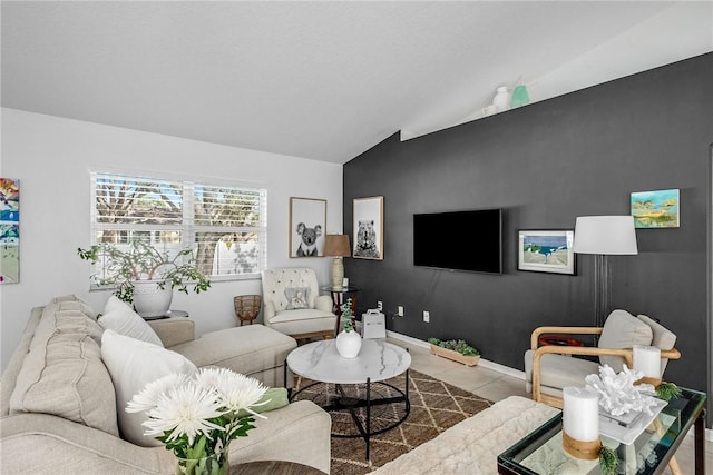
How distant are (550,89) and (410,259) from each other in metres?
2.28

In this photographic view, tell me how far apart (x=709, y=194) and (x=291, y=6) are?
301 centimetres

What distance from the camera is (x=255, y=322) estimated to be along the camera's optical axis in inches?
177

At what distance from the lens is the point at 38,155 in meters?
3.16

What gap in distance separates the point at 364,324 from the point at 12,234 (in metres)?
3.47

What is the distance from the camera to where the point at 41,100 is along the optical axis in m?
2.97

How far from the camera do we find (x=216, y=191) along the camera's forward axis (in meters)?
4.27

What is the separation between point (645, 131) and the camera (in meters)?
2.66

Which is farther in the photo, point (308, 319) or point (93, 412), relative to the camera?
point (308, 319)

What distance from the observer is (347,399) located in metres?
2.79

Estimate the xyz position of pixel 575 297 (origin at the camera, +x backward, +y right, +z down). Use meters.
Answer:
(-2.99, 1.83, 0.50)

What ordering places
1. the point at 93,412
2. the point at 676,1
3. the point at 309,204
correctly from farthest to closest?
the point at 309,204
the point at 676,1
the point at 93,412

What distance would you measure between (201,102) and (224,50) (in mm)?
828

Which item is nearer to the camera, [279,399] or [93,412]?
[93,412]

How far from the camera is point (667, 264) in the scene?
2.54 metres

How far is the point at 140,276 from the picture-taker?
3.63 metres

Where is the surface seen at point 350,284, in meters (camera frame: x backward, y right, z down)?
(-5.27, -0.09, 0.69)

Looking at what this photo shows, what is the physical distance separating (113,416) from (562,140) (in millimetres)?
3522

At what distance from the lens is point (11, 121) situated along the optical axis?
9.98 ft

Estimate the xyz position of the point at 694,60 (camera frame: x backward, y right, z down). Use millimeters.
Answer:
(-2449, 2316, -1213)

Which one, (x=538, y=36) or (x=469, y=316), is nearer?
(x=538, y=36)

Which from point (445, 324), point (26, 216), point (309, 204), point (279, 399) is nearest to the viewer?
point (279, 399)

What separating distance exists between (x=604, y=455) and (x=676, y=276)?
188 centimetres
